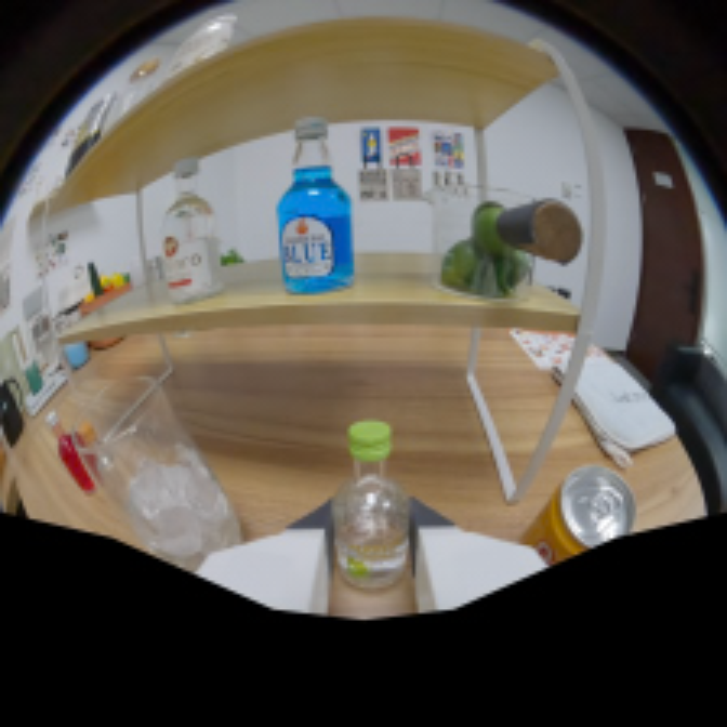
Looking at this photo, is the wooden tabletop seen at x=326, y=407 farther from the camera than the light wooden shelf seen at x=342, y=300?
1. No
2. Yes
2
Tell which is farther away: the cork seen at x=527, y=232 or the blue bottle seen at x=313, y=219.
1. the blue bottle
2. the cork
1
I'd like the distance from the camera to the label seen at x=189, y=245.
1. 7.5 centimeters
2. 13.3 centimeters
2
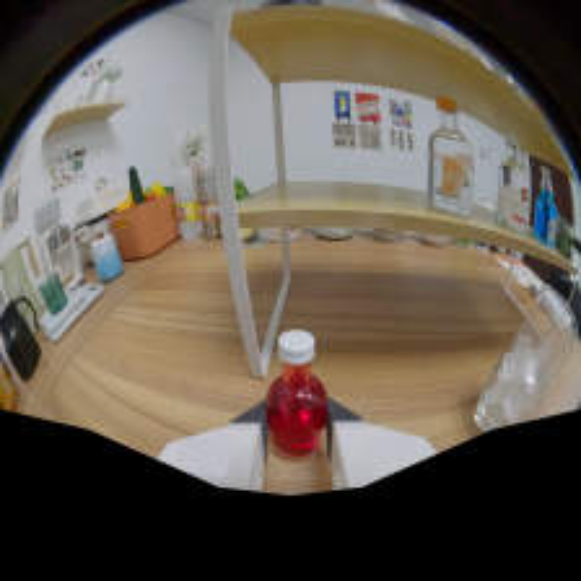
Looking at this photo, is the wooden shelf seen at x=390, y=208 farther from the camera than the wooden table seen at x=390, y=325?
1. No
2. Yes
1
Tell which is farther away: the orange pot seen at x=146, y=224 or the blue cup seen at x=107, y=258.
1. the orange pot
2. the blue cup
1
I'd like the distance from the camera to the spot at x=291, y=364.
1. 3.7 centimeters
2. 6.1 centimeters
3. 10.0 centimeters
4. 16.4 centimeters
3
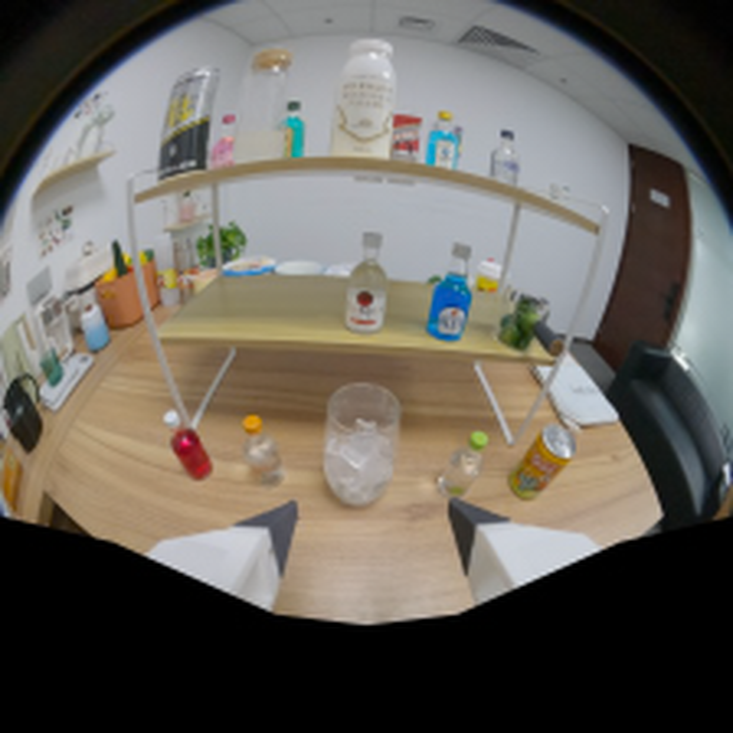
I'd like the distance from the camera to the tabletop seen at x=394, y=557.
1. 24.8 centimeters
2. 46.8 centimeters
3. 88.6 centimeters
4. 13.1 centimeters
1
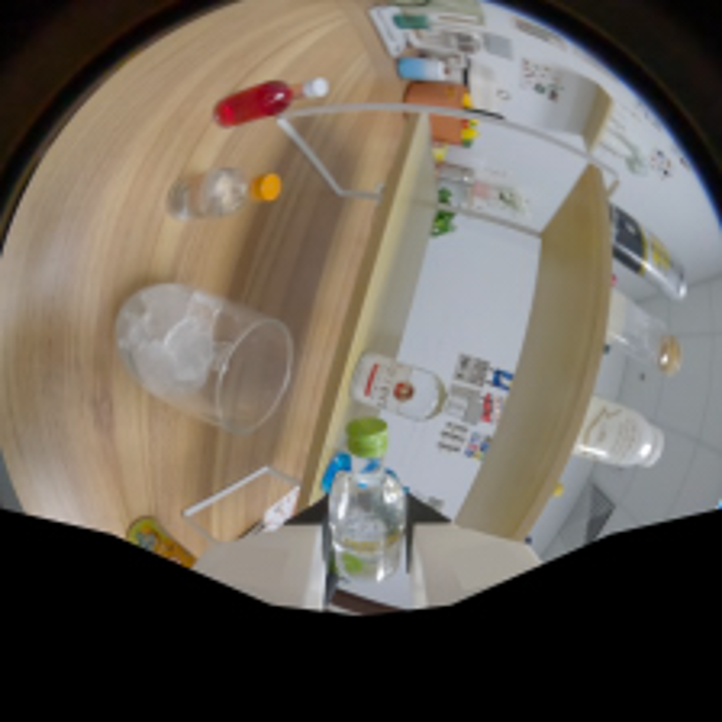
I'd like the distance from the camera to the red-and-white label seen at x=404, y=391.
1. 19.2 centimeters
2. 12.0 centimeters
1
